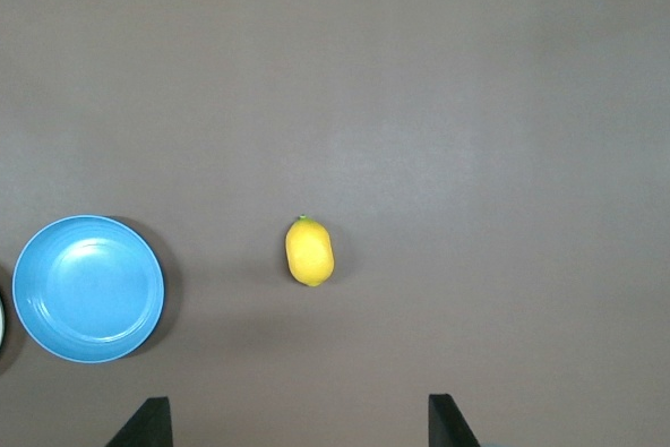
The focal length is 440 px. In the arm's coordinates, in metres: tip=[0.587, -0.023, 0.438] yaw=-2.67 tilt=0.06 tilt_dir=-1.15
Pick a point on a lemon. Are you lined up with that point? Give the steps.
Lemon: pixel (310, 257)
Going straight down, the gripper lands at: (317, 273)
Error right in the picture ≈ -0.007 m
Error up in the picture ≈ 0.021 m
Picture right, in the arm's axes = (cos(yaw), sin(yaw)) = (cos(-2.67), sin(-2.67)) = (-0.891, -0.454)
Picture up, in the arm's axes = (-sin(yaw), cos(yaw)) = (0.454, -0.891)
Move = error right × picture right + error up × picture up = -0.007 × (-0.891, -0.454) + 0.021 × (0.454, -0.891) = (0.016, -0.016) m
Target = tip + move = (0.587, -0.023) + (0.016, -0.016) = (0.603, -0.039) m
Length of the move = √(0.016² + (-0.016)²) = 0.023 m
Lined up (within 0.02 m)? 0.023 ≥ 0.02, so no
